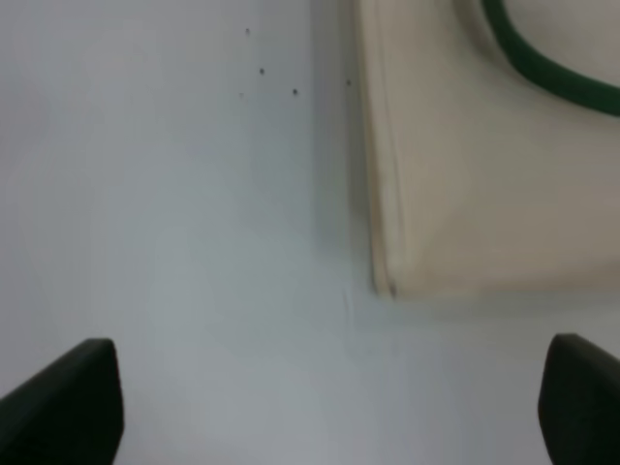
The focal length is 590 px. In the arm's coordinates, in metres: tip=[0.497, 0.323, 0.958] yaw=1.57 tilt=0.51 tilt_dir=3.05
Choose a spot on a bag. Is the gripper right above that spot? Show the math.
Bag: at (484, 194)
Going straight down, the gripper lands at: (299, 323)
Offset right in the picture ≈ 0.104 m
Offset up in the picture ≈ 0.074 m
Picture right, in the arm's axes = (cos(yaw), sin(yaw)) = (cos(1.57), sin(1.57)) = (0.001, 1.000)
Picture up, in the arm's axes = (-sin(yaw), cos(yaw)) = (-1.000, 0.001)
Move = offset right × picture right + offset up × picture up = 0.104 × (0.001, 1.000) + 0.074 × (-1.000, 0.001) = (-0.074, 0.104) m
Target = tip + move = (0.497, 0.323) + (-0.074, 0.104) = (0.423, 0.427) m
Length of the move = √((-0.074)² + 0.104²) = 0.128 m
Lined up (within 0.02 m)? 0.128 ≥ 0.02, so no
